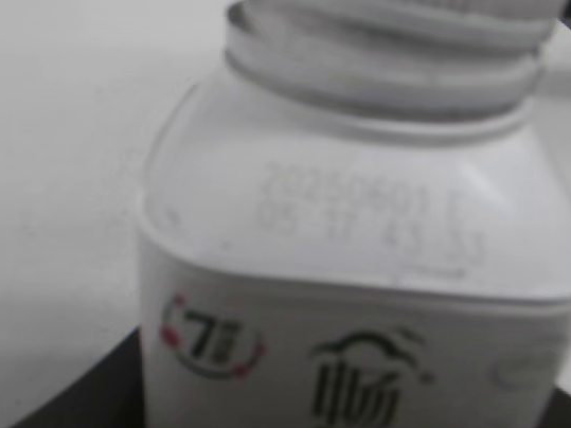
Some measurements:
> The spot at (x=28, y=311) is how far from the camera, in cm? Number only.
16.5
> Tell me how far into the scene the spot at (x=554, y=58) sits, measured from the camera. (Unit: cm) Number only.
36.7
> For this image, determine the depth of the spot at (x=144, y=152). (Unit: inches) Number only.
9.6
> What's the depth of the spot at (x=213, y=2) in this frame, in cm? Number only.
43.3
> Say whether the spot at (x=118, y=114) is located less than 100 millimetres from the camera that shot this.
No.
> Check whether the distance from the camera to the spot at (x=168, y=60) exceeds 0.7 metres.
No.
